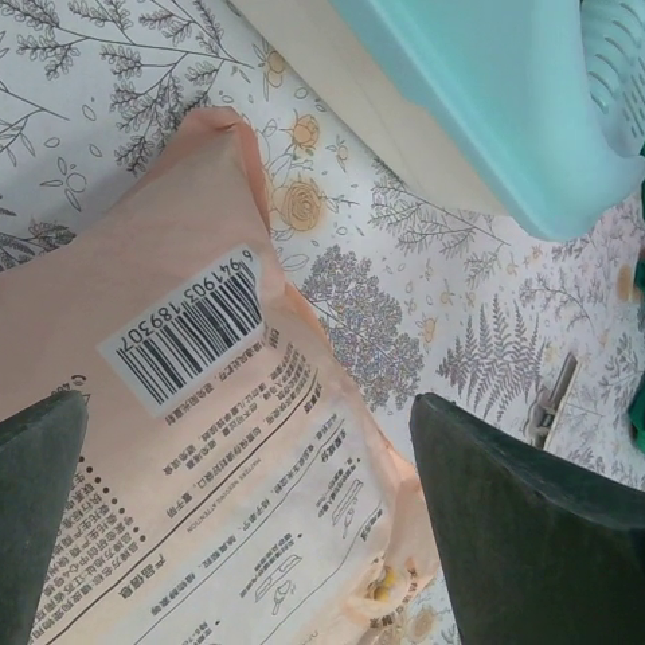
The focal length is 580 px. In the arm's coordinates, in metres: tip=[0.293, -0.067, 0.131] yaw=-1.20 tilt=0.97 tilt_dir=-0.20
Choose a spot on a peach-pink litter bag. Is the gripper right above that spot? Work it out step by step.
Peach-pink litter bag: pixel (247, 531)
Spot straight below the gripper: (143, 369)
Offset right in the image: about 0.035 m
Offset up in the image: about -0.063 m
Image right, in the arm's axes = (cos(yaw), sin(yaw)) = (cos(-1.20), sin(-1.20)) = (0.362, -0.932)
Image up, in the arm's axes = (-sin(yaw), cos(yaw)) = (0.932, 0.362)
Move = offset right * image right + offset up * image up = 0.035 * (0.362, -0.932) + (-0.063) * (0.932, 0.362) = (-0.046, -0.055) m
Goal = tip + move = (0.293, -0.067) + (-0.046, -0.055) = (0.247, -0.122) m
Distance to move = sqrt((-0.046)^2 + (-0.055)^2) = 0.072 m
Lined up (within 0.02 m)? 0.072 >= 0.02, so no
